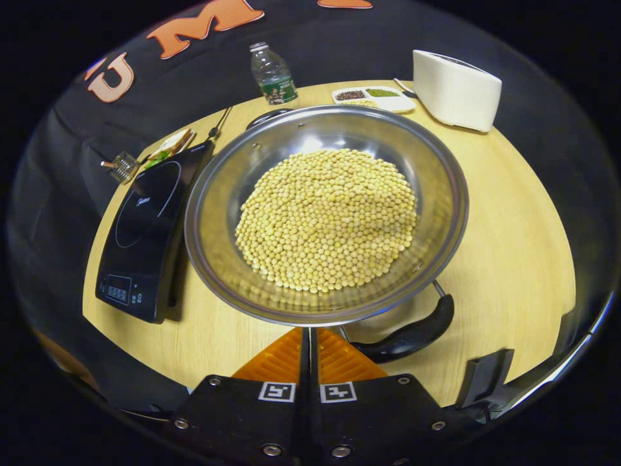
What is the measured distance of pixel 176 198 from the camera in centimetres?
25.7

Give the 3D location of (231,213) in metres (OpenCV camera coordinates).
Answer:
(-0.088, -0.025, 0.219)

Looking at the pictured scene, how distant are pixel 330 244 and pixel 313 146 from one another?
0.459 feet

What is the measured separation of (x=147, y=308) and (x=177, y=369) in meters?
0.112

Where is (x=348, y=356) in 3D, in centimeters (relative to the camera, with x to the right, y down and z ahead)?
(2.0, 7.4, 9.1)

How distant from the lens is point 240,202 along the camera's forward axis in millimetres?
227

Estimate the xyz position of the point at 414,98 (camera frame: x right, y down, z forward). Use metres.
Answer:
(0.243, -0.360, 0.344)

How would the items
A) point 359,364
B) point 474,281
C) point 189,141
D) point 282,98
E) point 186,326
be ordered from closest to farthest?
point 359,364 < point 474,281 < point 186,326 < point 282,98 < point 189,141

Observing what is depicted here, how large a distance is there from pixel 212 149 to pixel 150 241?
216 mm

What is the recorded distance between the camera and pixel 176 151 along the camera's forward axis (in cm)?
41.9

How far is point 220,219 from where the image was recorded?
0.206 metres

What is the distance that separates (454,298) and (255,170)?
26.9 cm

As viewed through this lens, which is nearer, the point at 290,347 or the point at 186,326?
the point at 290,347

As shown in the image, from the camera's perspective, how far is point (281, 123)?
0.701 feet

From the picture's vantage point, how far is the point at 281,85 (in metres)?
0.274

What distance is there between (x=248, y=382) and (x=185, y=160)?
0.383 m

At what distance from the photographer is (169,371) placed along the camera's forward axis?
7.14 inches

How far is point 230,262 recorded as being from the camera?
0.182 m

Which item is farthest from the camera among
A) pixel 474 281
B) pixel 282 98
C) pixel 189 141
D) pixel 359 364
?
pixel 189 141

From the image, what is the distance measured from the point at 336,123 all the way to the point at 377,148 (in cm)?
5.9

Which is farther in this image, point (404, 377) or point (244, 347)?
point (244, 347)

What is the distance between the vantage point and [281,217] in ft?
0.689

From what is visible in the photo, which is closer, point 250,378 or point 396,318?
point 250,378
